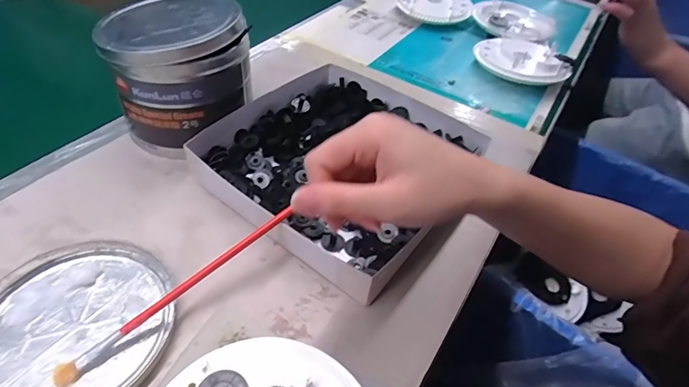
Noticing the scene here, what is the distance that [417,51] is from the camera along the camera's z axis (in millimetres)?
577

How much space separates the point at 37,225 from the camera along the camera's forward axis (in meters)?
0.326

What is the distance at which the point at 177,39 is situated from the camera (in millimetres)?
338

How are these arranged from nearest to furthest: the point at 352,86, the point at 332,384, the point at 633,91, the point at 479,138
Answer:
the point at 332,384 → the point at 479,138 → the point at 352,86 → the point at 633,91

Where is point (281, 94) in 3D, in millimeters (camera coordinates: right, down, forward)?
(-68, -106, 439)

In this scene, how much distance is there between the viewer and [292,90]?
446mm

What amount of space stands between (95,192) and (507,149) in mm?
407

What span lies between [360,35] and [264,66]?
15.8 centimetres

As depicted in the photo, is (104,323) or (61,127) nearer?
(104,323)

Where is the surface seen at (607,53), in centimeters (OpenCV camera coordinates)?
(66.1, -35.2, 103.0)

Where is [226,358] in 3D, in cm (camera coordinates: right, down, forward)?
(-6.6, 9.2, 23.2)

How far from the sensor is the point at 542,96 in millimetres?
527

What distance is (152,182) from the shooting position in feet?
1.228

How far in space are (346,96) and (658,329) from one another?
336 millimetres

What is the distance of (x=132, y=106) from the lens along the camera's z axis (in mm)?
362

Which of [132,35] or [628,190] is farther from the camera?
[628,190]

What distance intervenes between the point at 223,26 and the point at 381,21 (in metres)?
0.352

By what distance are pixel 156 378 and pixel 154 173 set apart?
19.1 cm

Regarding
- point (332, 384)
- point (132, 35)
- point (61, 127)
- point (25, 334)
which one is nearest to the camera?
point (332, 384)

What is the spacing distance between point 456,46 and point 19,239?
1.857 feet

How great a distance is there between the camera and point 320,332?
29.1cm

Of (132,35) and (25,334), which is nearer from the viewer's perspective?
(25,334)

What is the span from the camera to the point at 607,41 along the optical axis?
3.258 feet
